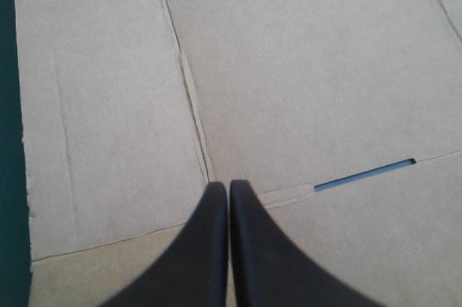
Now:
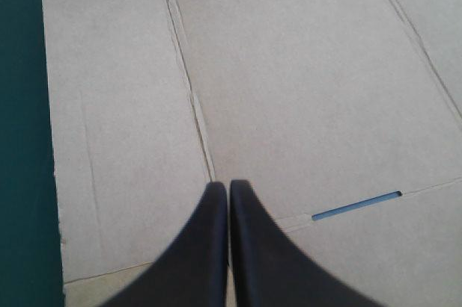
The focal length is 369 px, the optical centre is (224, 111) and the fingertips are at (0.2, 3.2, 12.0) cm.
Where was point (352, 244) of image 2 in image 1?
[360, 217]
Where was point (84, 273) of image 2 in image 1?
[56, 250]
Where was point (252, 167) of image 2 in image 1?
[248, 134]
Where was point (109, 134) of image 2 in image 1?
[86, 97]
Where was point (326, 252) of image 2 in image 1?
[330, 227]
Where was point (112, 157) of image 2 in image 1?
[90, 122]
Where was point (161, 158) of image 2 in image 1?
[146, 124]
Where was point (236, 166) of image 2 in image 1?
[230, 134]
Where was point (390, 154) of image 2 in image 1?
[402, 118]
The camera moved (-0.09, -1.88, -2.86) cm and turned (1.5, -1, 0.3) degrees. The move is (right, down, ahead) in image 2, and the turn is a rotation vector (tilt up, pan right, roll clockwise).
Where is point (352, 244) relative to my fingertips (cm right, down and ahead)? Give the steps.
Match in image 1: (360, 217)
Lens distortion: small
Without the rotation = (360, 217) rotated by (-1.5, 1, -0.3) degrees = (369, 228)
Disparity in x = 369 − 352 = 17 px
Pixels from centre = 369 − 224 = 145 px
Depth = (focal length × move right − pixels from centre × move ahead) ÷ disparity = (369 × (-0.09) − 145 × (-2.86)) ÷ 17 = (-33.21 − (-414.7)) ÷ 17 = 381.49 ÷ 17 = 22.4 cm
Right of the camera = (x − centre x) × depth ÷ focal length = (352 − 224) × 22.4 ÷ 369 = 7.8 cm
Down from the camera = (y − centre y) × depth ÷ focal length = (244 − 111) × 22.4 ÷ 369 = 8.1 cm
Offset = (right, down, depth) − fingertips = (7.8, 8.1, 22.4) − (0.2, 3.2, 12.0) = (7.6, 4.9, 10.4) cm
If I closed now, would that point be between the fingertips? no
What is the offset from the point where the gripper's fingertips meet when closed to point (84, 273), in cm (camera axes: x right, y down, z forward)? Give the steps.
Match in image 1: (56, 250)
Lens distortion: small
Without the rotation = (56, 250) rotated by (-1.5, 1, -0.3) degrees = (63, 261)
Disparity in x = 63 − 84 = -21 px
Pixels from centre = 63 − 224 = -161 px
Depth = (focal length × move right − pixels from centre × move ahead) ÷ disparity = (369 × (-0.09) − (-161) × (-2.86)) ÷ (-21) = (-33.21 − 460.46) ÷ (-21) = -493.67 ÷ (-21) = 23.5 cm
Right of the camera ≈ -8.7 cm
Down from the camera ≈ 10.2 cm
Offset = (right, down, depth) − fingertips = (-8.7, 10.2, 23.5) − (0.2, 3.2, 12.0) = (-8.9, 7.0, 11.5) cm
If I closed now, would that point be between the fingertips? no
